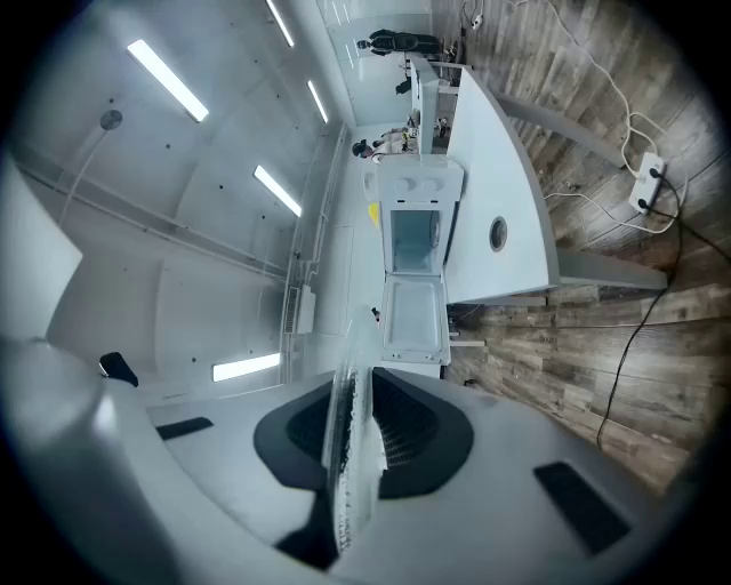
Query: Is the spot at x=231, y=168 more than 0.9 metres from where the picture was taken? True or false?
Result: True
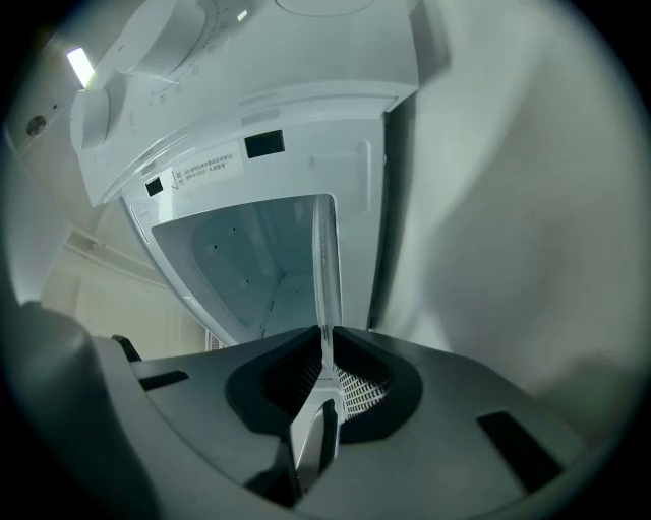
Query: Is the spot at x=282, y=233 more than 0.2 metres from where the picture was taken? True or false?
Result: True
